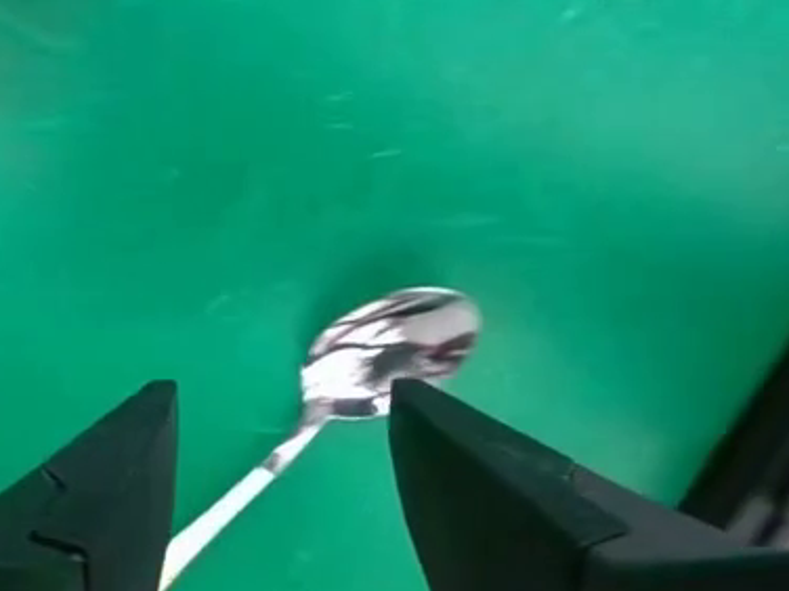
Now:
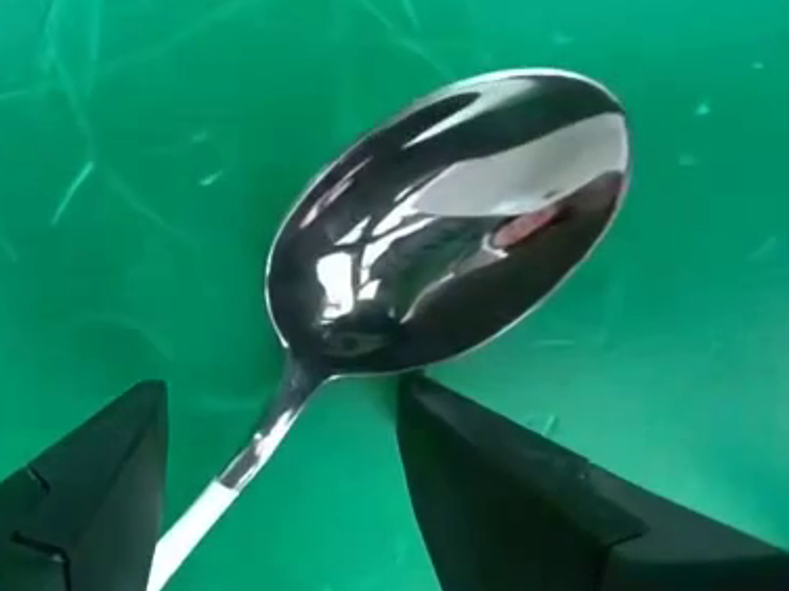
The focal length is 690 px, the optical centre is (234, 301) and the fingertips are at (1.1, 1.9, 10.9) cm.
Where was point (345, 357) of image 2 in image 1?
[345, 404]
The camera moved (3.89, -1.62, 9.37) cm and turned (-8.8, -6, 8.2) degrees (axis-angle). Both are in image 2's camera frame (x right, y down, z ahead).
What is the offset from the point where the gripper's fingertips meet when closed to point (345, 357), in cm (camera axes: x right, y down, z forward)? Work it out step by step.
In image 1: (345, 404)
Lens distortion: small
Corrected for the turn = (345, 404) rotated by (8.8, 6, -8.2) degrees = (425, 276)
Parallax in y = 276 − 357 = -81 px
Pixels from centre = 276 − 301 = -25 px
Depth = (focal length × move down − pixels from centre × move ahead) ÷ parallax = (690 × (-1.62) − (-25) × 9.37) ÷ (-81) = (-1117.8 − (-234.25)) ÷ (-81) = -883.55 ÷ (-81) = 10.9 cm
Right of the camera = (x − centre x) × depth ÷ focal length = (345 − 234) × 10.9 ÷ 690 = 1.8 cm
Down from the camera = (y − centre y) × depth ÷ focal length = (357 − 301) × 10.9 ÷ 690 = 0.9 cm
Offset = (right, down, depth) − fingertips = (1.8, 0.9, 10.9) − (1.1, 1.9, 10.9) = (0.7, -1.0, 0.0) cm
Would the fingertips close on that exact spot? yes
